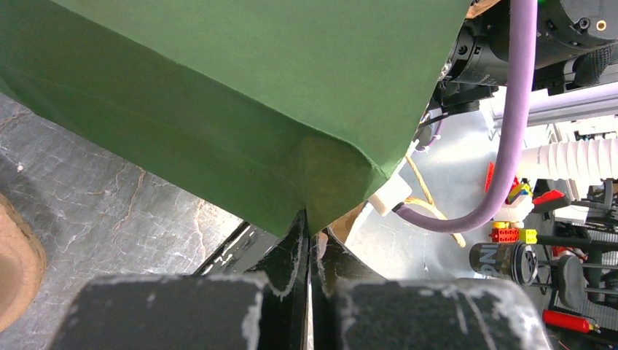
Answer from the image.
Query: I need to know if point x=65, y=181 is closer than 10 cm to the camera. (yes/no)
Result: No.
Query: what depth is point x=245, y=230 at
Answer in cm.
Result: Approximately 35.0 cm.
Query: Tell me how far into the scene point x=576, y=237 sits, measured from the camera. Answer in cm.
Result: Around 326.6 cm.
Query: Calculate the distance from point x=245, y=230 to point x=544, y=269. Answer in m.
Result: Around 3.208 m, point to point.
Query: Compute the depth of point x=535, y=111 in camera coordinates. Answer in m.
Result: About 0.731 m.
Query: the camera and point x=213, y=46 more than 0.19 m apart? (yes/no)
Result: No.
